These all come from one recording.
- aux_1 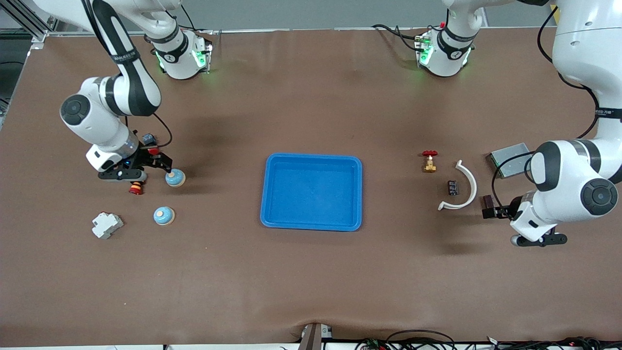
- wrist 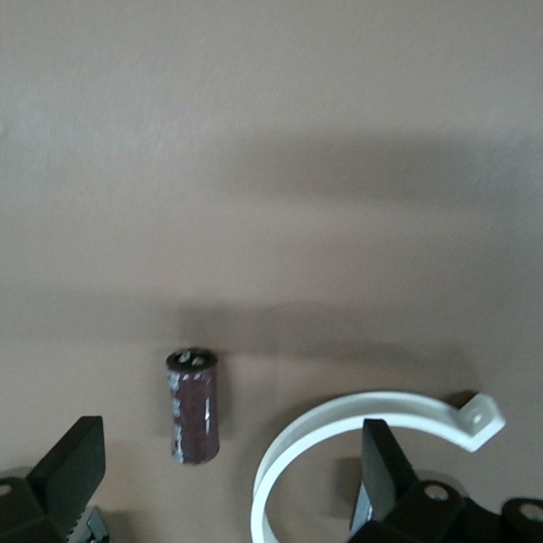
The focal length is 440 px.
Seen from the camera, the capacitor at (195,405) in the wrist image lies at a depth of 24 centimeters.
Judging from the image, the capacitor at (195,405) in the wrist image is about 7 centimeters long.
